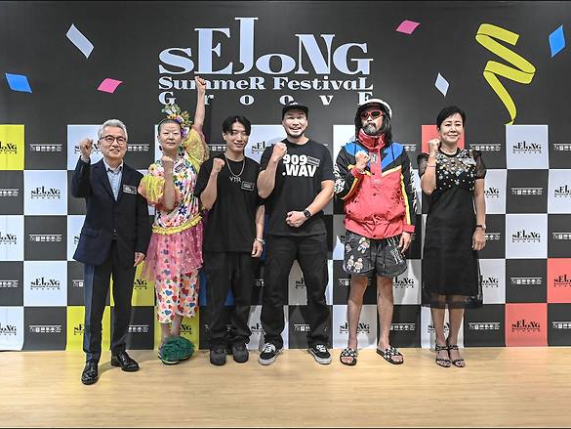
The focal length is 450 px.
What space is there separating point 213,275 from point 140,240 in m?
0.48

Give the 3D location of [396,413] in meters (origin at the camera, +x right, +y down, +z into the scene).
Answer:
(0.54, 0.97, 2.18)

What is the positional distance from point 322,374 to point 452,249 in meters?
1.10

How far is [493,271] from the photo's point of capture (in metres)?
3.17

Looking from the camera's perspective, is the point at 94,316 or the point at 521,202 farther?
the point at 521,202

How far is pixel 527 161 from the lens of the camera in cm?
316

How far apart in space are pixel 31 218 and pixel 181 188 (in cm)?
117

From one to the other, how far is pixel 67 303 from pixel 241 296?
1.26 metres

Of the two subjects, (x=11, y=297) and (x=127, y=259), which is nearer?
(x=127, y=259)

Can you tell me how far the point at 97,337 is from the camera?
2.55m

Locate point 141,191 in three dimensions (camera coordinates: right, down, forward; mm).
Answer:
(-852, -138, 2646)

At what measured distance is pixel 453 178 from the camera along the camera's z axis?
2791 millimetres

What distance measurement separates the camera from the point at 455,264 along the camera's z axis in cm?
277

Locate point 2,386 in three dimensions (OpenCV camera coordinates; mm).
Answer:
(-1578, 957, 2495)

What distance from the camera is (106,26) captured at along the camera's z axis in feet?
10.1

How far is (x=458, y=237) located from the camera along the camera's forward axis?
278 centimetres

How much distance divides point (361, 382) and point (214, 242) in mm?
1179

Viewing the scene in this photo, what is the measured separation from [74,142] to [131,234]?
97 centimetres

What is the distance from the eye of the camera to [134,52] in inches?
122

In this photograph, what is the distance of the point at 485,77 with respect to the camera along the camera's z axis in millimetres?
3146

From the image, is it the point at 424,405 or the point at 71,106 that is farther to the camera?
the point at 71,106
